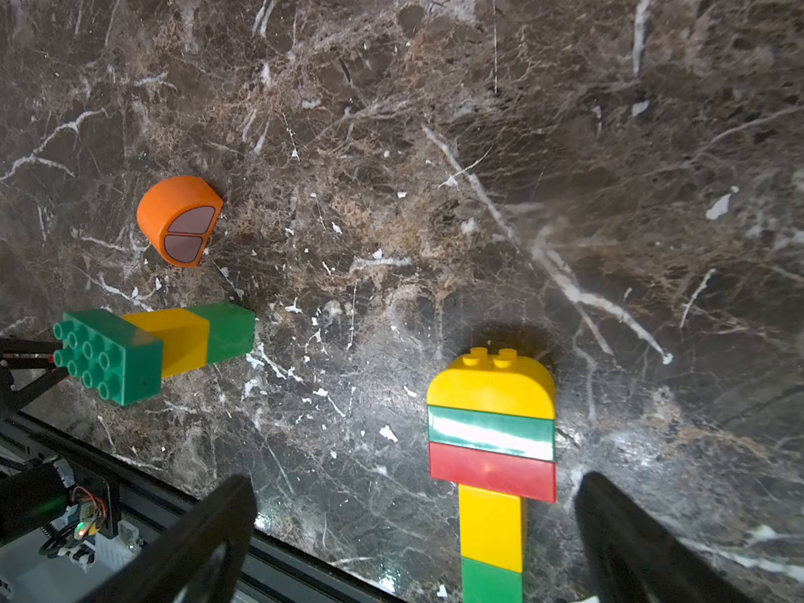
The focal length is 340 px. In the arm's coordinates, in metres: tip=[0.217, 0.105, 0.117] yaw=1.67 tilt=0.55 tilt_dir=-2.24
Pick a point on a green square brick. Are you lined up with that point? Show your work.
Green square brick: pixel (231, 319)
Spot straight below the gripper: (482, 395)
Error right in the picture ≈ -0.191 m
Error up in the picture ≈ 0.022 m
Picture right, in the arm's axes = (cos(yaw), sin(yaw)) = (cos(1.67), sin(1.67)) = (-0.099, 0.995)
Picture up, in the arm's axes = (-sin(yaw), cos(yaw)) = (-0.995, -0.099)
Move = error right · picture right + error up · picture up = -0.191 · (-0.099, 0.995) + 0.022 · (-0.995, -0.099) = (-0.003, -0.192) m
New position = tip + move = (0.217, 0.105) + (-0.003, -0.192) = (0.214, -0.087) m
Length of the move = √((-0.003)² + (-0.192)²) = 0.192 m
Lined up (within 0.02 m)? 0.192 ≥ 0.02, so no
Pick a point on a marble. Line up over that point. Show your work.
Marble: pixel (596, 185)
Spot straight below the gripper: (482, 395)
Error right in the picture ≈ 0.047 m
Error up in the picture ≈ 0.097 m
Picture right, in the arm's axes = (cos(yaw), sin(yaw)) = (cos(1.67), sin(1.67)) = (-0.099, 0.995)
Picture up, in the arm's axes = (-sin(yaw), cos(yaw)) = (-0.995, -0.099)
Move = error right · picture right + error up · picture up = 0.047 · (-0.099, 0.995) + 0.097 · (-0.995, -0.099) = (-0.101, 0.037) m
New position = tip + move = (0.217, 0.105) + (-0.101, 0.037) = (0.116, 0.142) m
Length of the move = √((-0.101)² + 0.037²) = 0.108 m
Lined up to begin with (within 0.02 m)? 0.108 ≥ 0.02, so no
